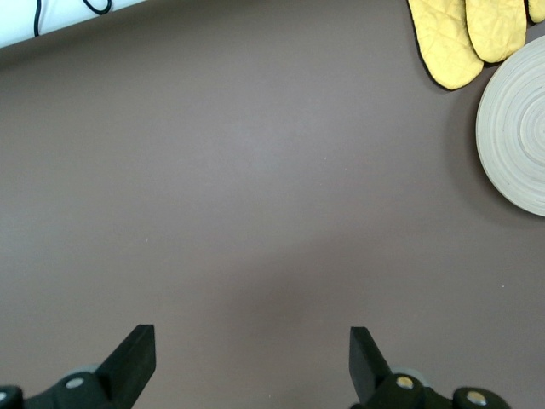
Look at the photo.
**Question:** please estimate depth for the point at (267, 394)
Give it in millimetres. Roughly is fine. Format: JSON
**Answer:** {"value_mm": 594}

**Question:** Does the gap between the lens and the point at (198, 293) exceed 400 millimeters? Format: JSON
**Answer:** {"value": true}

**Question:** Let me know the depth of the point at (395, 152). Give it in millimetres. Roughly is fine. Format: JSON
**Answer:** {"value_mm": 562}

**Question:** What's the 3D distance the point at (395, 152) to the point at (198, 293) (millimetres)? Roughly is fine. Format: JSON
**Answer:** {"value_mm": 421}

**Question:** Tell me if the point at (8, 135) is nearer to the camera than 200 millimeters. Format: JSON
**Answer:** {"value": false}

**Question:** Estimate the camera's range to the point at (301, 305). Give it in millimetres. Roughly is fine. Format: JSON
**Answer:** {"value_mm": 582}

